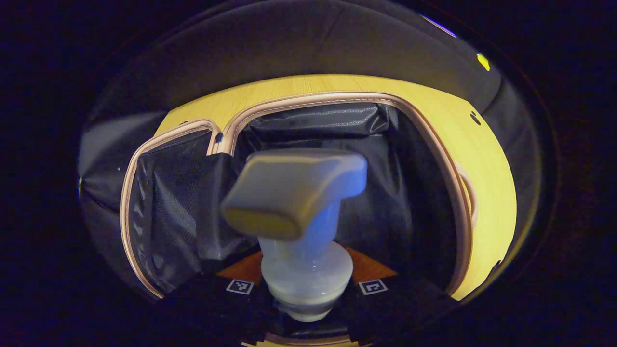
Prompt: The point at x=337, y=92 from the point at x=187, y=195, distance? Measure in centimeters.
Response: The distance is about 23.3 centimetres.

Prompt: What distance is the point at x=312, y=109 from the camera at? Measure in centimeters.
Response: The point at x=312, y=109 sits about 17.4 centimetres away.

Prompt: How far is the point at x=340, y=73 away from the point at x=312, y=109? Measure in centimeters.
Response: It comes to 25.1 centimetres.

Prompt: The point at x=215, y=213 — depth? Measure in centimeters.
Response: Somewhere near 11.5 centimetres.

Prompt: Quick one: the point at x=340, y=73 or the point at x=187, y=195, which is farther out from the camera?
Response: I think the point at x=340, y=73.

Prompt: What depth does the camera see the point at x=384, y=92 at? Measure in centimeters.
Response: Looks like 16.0 centimetres.

